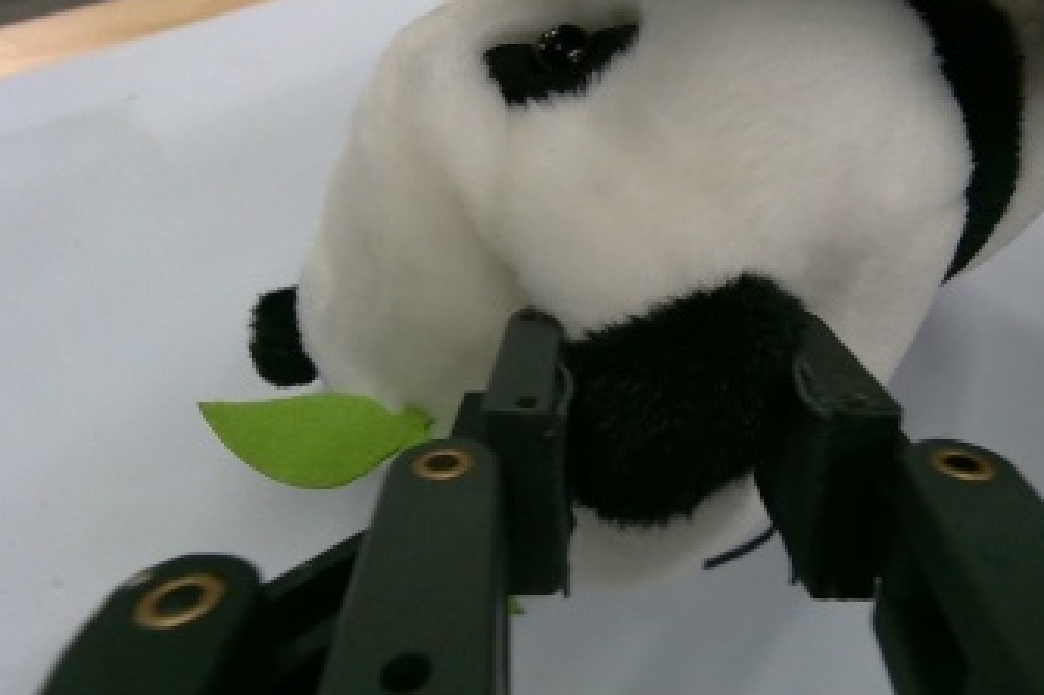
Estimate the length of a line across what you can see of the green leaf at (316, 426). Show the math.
Actual size ≈ 1.9 cm
Edge pixels: (316, 394), (316, 487)
Apparent size = 487 - 394 = 93 px
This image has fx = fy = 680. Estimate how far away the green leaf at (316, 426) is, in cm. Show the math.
Depth = focal length × actual size / apparent size = 680 × 1.9 / 93 = 13.9 cm
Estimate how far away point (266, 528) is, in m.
0.162
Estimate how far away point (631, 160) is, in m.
0.117
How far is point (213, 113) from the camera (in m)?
0.251
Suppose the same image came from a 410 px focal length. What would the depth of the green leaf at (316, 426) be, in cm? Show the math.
Depth = focal length × actual size / apparent size = 410 × 1.9 / 93 = 8.4 cm
